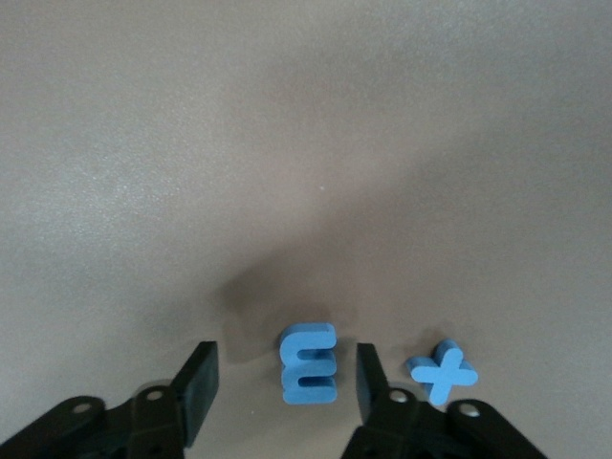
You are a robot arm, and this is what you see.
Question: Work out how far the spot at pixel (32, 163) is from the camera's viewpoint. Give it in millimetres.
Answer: roughly 141 millimetres

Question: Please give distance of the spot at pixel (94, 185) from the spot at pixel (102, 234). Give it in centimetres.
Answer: roughly 2.0 centimetres

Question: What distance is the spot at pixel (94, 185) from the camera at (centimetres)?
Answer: roughly 14.3 centimetres

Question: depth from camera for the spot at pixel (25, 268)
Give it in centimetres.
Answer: roughly 15.3 centimetres

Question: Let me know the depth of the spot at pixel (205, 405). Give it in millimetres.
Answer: roughly 140 millimetres

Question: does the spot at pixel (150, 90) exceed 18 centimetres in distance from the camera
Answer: nope

